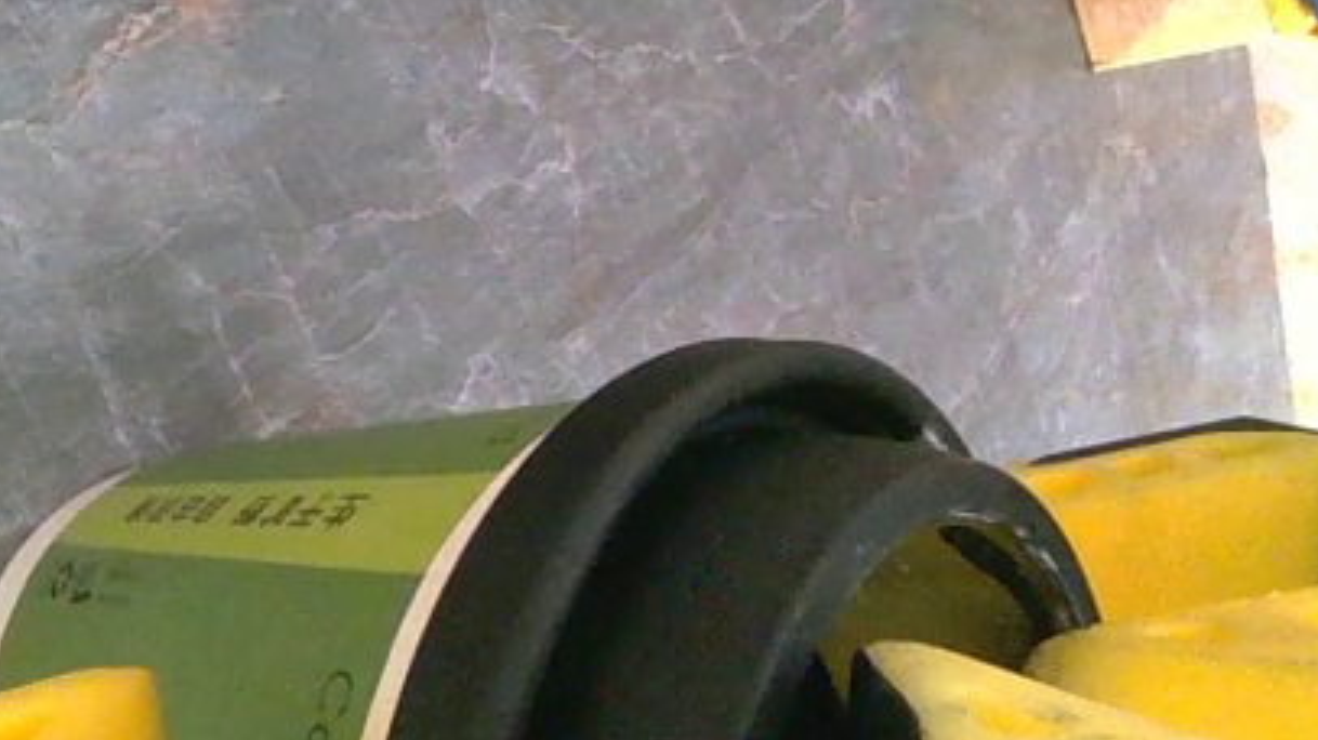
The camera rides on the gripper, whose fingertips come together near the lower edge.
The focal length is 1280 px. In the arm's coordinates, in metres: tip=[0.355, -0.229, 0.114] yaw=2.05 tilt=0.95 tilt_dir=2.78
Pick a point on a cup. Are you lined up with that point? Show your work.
Cup: pixel (267, 670)
Spot straight below the gripper: (493, 725)
Offset right in the picture: about -0.004 m
Offset up in the picture: about 0.002 m
Picture right, in the arm's axes = (cos(yaw), sin(yaw)) = (cos(2.05), sin(2.05)) = (-0.461, 0.887)
Picture up, in the arm's axes = (-sin(yaw), cos(yaw)) = (-0.887, -0.461)
Move = offset right * picture right + offset up * picture up = -0.004 * (-0.461, 0.887) + 0.002 * (-0.887, -0.461) = (0.000, -0.004) m
Target = tip + move = (0.355, -0.229) + (0.000, -0.004) = (0.355, -0.233) m
Length of the move = sqrt(0.000^2 + (-0.004)^2) = 0.004 m
Lined up (within 0.02 m)? 0.004 < 0.02, so yes
